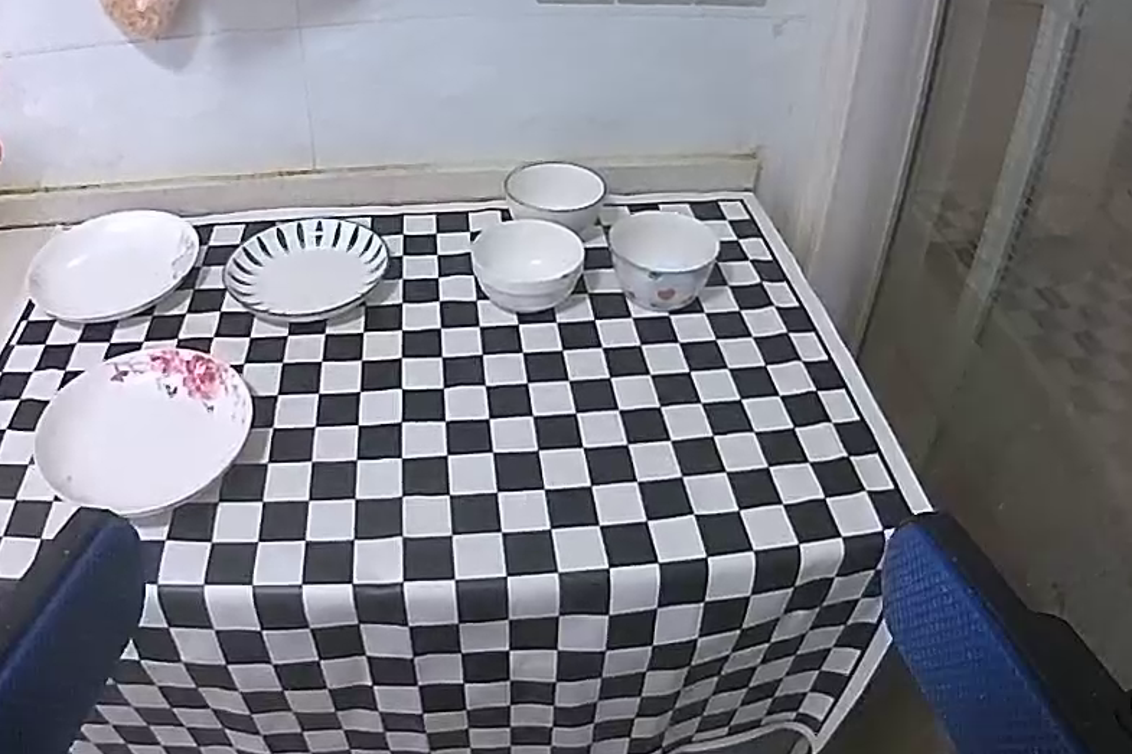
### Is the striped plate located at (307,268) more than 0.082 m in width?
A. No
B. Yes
B

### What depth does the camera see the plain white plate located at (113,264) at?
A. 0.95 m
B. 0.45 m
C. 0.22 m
A

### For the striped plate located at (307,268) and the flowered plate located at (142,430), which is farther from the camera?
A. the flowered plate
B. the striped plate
B

